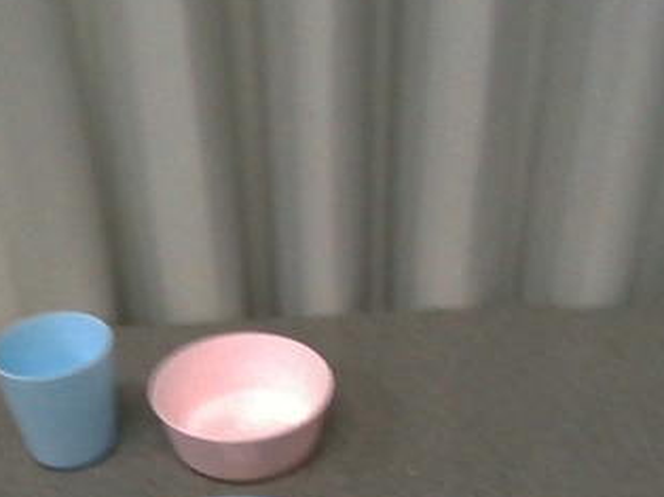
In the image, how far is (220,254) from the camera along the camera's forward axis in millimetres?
693

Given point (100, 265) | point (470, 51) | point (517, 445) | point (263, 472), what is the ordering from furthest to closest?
1. point (100, 265)
2. point (470, 51)
3. point (517, 445)
4. point (263, 472)

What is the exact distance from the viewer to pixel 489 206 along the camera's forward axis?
700mm

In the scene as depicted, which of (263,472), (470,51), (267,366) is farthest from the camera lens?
(470,51)

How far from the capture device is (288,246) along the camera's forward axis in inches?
28.05

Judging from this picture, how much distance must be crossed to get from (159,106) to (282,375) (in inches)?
8.62

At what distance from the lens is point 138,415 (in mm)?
591

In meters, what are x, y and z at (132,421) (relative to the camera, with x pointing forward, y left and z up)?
(0.583, 0.142, -0.123)

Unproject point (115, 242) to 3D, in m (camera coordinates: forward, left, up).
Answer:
(0.701, 0.181, 0.005)

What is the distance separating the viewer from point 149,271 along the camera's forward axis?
0.711 m

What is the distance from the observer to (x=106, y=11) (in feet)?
2.022

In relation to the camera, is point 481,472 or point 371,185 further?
point 371,185

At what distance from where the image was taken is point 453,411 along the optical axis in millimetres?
594

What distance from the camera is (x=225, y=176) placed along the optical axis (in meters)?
0.674

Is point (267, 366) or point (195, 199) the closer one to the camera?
point (267, 366)

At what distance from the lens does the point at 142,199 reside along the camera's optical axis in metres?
0.679

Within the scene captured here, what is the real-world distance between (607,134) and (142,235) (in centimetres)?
37.7

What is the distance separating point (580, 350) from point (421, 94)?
0.767 ft

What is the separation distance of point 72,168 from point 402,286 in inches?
11.41

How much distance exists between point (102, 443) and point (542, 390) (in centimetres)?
31.5

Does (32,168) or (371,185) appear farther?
(371,185)

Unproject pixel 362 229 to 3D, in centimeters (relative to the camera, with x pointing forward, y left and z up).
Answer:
(71.3, -2.5, 1.5)

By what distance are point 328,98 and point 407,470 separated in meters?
0.283
